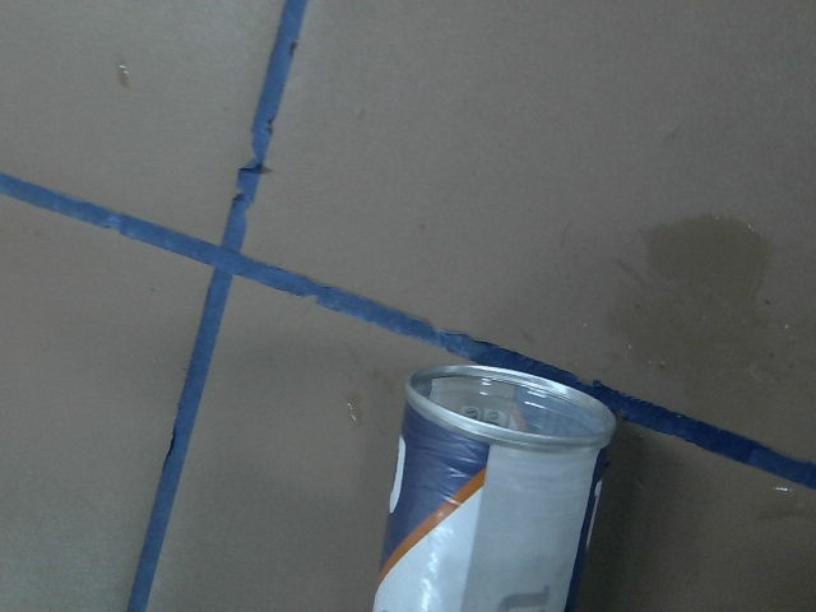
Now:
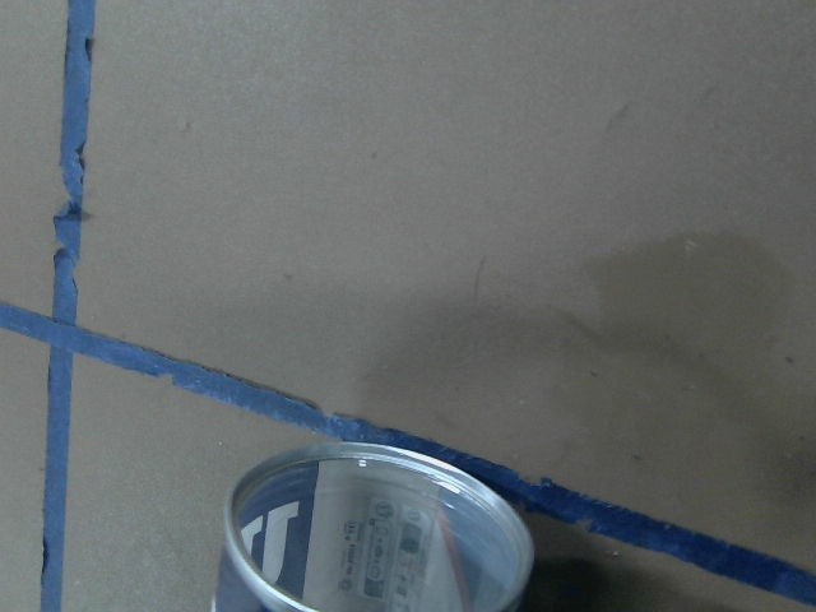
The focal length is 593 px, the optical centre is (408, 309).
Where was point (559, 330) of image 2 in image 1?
[616, 276]
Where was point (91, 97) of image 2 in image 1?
[285, 83]
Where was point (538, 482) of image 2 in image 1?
[591, 383]
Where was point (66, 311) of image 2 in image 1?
[234, 242]
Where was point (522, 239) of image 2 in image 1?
[597, 211]
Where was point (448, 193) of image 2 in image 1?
[549, 176]
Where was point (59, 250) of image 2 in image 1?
[238, 194]
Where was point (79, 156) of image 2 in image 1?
[269, 125]
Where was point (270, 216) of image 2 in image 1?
[415, 181]
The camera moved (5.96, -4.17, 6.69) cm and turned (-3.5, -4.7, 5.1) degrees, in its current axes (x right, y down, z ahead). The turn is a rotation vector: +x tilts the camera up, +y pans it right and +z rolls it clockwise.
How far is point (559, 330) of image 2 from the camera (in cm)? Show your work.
In image 1: (616, 276)
Lens distortion: small
Without the rotation = (616, 276) rotated by (3.5, 4.7, -5.1) degrees = (668, 216)
Shift in y = 216 − 330 = -114 px
Pixels from centre = 216 − 309 = -93 px
Depth = (focal length × move down − pixels from centre × move ahead) / shift = (593 × (-4.17) − (-93) × 6.69) / (-114) = (-2472.81 − (-622.17)) / (-114) = -1850.64 / (-114) = 16.2 cm
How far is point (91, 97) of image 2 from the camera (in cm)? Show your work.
In image 1: (285, 83)
Lens distortion: small
Without the rotation = (285, 83) rotated by (3.5, 4.7, -5.1) degrees = (311, 54)
Shift in x = 311 − 91 = 220 px
Pixels from centre = 311 − 408 = -97 px
Depth = (focal length × move right − pixels from centre × move ahead) / shift = (593 × 5.96 − (-97) × 6.69) / 220 = (3534.28 − (-648.93)) / 220 = 4183.21 / 220 = 19.0 cm
